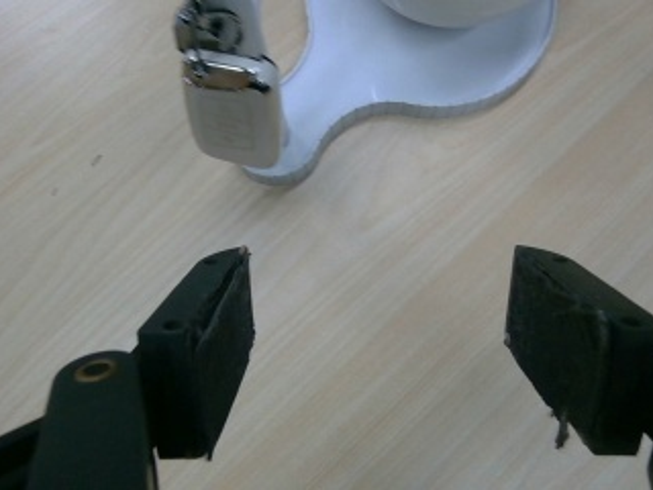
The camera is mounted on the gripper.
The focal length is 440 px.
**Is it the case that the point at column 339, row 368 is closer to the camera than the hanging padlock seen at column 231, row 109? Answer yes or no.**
No

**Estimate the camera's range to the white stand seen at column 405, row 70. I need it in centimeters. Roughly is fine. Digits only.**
29

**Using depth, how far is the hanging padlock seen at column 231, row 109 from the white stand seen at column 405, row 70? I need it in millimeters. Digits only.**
135

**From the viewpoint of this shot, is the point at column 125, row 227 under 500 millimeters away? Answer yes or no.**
Yes

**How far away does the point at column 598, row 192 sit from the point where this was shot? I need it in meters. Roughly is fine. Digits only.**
0.28

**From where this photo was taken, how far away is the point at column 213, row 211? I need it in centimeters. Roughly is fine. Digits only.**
29

